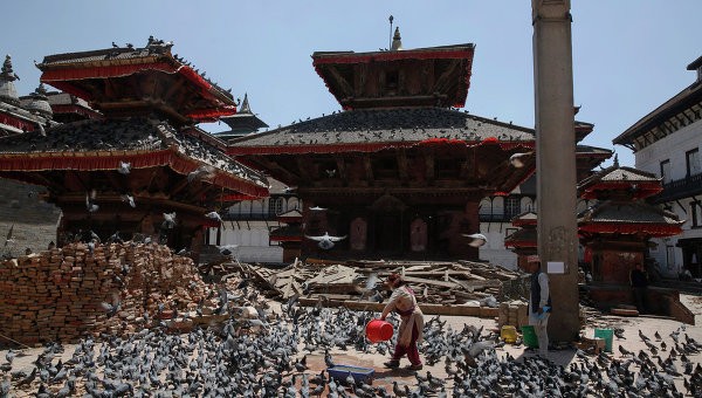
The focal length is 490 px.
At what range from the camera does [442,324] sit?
11.1 m

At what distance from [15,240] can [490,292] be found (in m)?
24.1

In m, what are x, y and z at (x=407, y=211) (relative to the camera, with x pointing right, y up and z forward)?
(2.65, -0.57, 22.69)

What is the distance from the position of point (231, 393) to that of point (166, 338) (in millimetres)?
4424

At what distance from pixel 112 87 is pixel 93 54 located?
4.65ft

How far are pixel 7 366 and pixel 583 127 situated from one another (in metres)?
36.7

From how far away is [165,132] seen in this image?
1578 cm

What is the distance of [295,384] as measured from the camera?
278 inches

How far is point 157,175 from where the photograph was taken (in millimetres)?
15742

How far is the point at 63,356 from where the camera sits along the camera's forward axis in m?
9.37

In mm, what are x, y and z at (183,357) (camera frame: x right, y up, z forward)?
(-2805, -2649, 8117)

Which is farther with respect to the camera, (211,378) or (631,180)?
(631,180)

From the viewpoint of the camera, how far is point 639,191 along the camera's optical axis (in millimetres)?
16922

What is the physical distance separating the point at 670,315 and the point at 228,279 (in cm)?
1479

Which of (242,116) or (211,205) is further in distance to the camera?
(242,116)

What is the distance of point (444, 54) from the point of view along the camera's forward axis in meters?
23.5

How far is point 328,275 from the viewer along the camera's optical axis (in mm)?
17625

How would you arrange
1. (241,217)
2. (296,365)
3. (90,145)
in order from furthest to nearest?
1. (241,217)
2. (90,145)
3. (296,365)

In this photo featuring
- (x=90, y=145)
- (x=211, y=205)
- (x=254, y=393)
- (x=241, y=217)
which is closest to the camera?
(x=254, y=393)

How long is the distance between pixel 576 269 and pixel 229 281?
11.4 metres

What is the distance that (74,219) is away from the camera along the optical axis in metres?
16.6

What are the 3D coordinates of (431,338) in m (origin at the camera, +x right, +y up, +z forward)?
(1.62, -2.82, 9.81)
